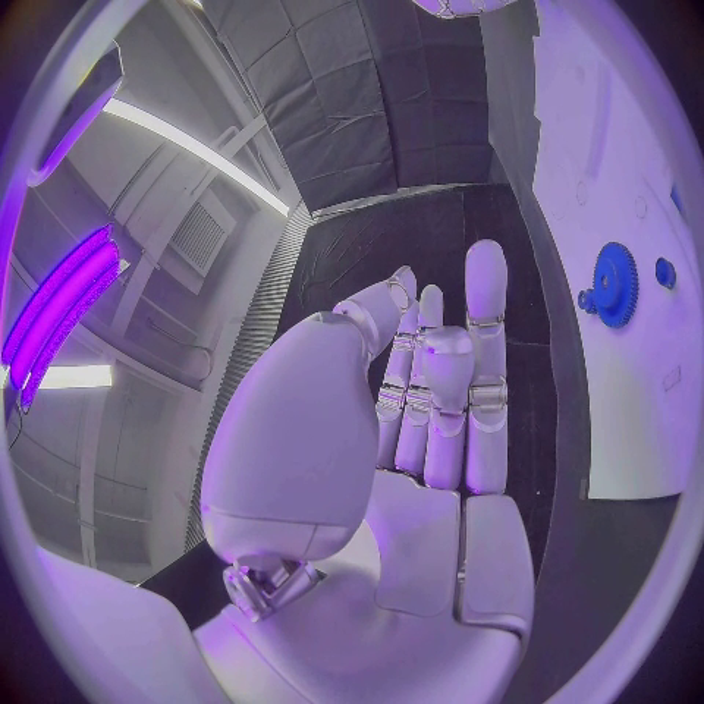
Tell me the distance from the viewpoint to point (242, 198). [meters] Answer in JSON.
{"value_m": 1.713}

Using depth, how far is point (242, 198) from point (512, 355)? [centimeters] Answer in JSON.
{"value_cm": 250.7}

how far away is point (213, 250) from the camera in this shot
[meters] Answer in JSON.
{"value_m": 1.453}

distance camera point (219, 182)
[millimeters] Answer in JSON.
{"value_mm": 1411}

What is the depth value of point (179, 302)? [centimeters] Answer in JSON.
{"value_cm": 128.2}

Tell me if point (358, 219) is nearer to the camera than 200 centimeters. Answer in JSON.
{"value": true}

